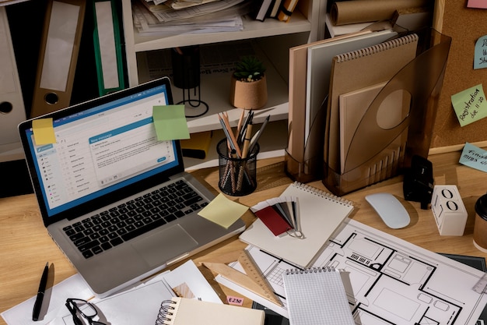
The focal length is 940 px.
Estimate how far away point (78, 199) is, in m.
1.743
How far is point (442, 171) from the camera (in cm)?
191.6
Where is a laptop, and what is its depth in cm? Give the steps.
Location: (118, 189)
Edges: (73, 105), (162, 269)
Apparent span = √((162 − 73)² + (269 − 105)²) = 187 px
True span ≈ 34.5 cm
Distance from the camera = focal length × true span / apparent span = 940 × 34.5 / 187 = 173.4 cm
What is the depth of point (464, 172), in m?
1.910
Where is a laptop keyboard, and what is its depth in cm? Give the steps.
Location: (133, 217)
Edges: (72, 241), (198, 194)
Apparent span = √((198 − 72)² + (241 − 194)²) = 134 px
True span ≈ 25.2 cm
Distance from the camera = focal length × true span / apparent span = 940 × 25.2 / 134 = 176.8 cm
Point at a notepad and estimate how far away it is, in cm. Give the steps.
Location: (310, 223)
Edges: (262, 249), (346, 199)
Apparent span = √((346 − 262)² + (249 − 199)²) = 98 px
True span ≈ 18.3 cm
Distance from the camera = focal length × true span / apparent span = 940 × 18.3 / 98 = 175.5 cm
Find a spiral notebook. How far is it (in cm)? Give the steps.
Location: (360, 79)
Edges: (324, 160), (407, 35)
Apparent span = √((407 − 324)² + (160 − 35)²) = 150 px
True span ≈ 28.4 cm
Distance from the camera = focal length × true span / apparent span = 940 × 28.4 / 150 = 178.0 cm
